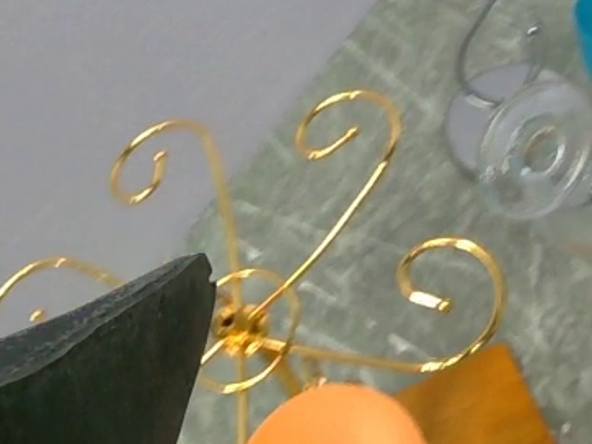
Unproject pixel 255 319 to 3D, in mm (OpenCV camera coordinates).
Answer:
(-17, 44, 336)

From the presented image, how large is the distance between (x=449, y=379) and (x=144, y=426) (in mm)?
498

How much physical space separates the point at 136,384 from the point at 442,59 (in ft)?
2.36

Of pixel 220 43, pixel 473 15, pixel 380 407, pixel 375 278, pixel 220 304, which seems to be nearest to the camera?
pixel 380 407

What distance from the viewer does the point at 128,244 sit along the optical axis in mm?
764

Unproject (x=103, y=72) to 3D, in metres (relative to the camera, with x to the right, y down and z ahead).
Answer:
(-0.166, -0.134, 0.663)

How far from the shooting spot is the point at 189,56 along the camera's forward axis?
71.8 centimetres

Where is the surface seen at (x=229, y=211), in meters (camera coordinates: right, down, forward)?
(-0.068, -0.012, 0.792)

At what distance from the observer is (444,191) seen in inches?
27.52

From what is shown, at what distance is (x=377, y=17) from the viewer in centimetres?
85.4

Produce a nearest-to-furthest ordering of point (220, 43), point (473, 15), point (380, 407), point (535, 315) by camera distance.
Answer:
point (380, 407)
point (535, 315)
point (220, 43)
point (473, 15)

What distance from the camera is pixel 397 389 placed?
2.040 ft

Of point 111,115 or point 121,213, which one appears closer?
point 111,115

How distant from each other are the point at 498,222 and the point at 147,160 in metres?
0.35

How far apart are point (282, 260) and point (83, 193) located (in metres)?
0.20

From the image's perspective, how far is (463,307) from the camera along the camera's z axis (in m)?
0.63

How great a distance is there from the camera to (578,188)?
0.847 feet

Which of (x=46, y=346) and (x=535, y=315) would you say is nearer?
(x=46, y=346)

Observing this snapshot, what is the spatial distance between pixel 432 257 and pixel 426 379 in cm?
11.9

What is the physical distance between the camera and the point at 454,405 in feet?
1.89

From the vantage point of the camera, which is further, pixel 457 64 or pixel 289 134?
pixel 289 134

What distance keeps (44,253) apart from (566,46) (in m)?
0.56

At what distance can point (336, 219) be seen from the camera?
2.410 feet
